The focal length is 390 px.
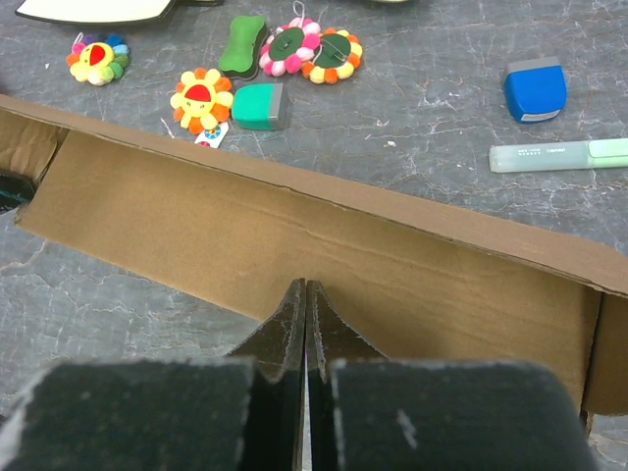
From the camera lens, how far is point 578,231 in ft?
1.001

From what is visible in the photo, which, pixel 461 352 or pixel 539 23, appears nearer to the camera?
pixel 461 352

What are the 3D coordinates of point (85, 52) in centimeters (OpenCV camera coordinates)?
(-26.8, -21.7, 44.8)

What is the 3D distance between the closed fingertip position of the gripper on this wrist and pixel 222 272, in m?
0.040

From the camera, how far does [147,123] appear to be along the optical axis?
0.425 meters

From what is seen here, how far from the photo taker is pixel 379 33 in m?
0.398

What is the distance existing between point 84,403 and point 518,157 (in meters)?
0.354

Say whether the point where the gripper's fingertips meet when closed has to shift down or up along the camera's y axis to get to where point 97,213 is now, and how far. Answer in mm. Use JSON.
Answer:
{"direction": "up", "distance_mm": 32}

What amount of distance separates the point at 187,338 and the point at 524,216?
1.017 ft

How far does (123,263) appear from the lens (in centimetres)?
17.7

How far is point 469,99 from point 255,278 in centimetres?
29.8

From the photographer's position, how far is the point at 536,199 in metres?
0.319

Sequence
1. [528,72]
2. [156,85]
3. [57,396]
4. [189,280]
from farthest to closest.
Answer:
[156,85], [528,72], [189,280], [57,396]

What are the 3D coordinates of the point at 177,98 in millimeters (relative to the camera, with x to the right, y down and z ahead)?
(-144, -146, 405)

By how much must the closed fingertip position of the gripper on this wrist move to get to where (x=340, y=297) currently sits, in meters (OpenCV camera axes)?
(0.013, 0.003, 0.001)

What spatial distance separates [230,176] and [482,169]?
0.813ft

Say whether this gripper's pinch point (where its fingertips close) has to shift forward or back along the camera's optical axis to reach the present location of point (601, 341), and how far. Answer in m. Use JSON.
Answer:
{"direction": "back", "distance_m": 0.026}

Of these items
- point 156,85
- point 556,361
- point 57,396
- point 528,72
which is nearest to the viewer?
point 57,396

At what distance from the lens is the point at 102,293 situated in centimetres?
37.5

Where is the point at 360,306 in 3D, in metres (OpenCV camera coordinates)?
(0.018, 0.027, 0.147)

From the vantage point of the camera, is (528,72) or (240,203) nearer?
(240,203)

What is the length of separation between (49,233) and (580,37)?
452 millimetres

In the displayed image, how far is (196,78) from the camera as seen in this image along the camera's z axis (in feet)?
1.311

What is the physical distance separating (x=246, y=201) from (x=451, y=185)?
0.227m

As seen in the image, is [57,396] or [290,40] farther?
[290,40]

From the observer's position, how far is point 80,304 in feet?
1.235

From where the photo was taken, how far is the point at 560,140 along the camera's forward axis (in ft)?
1.079
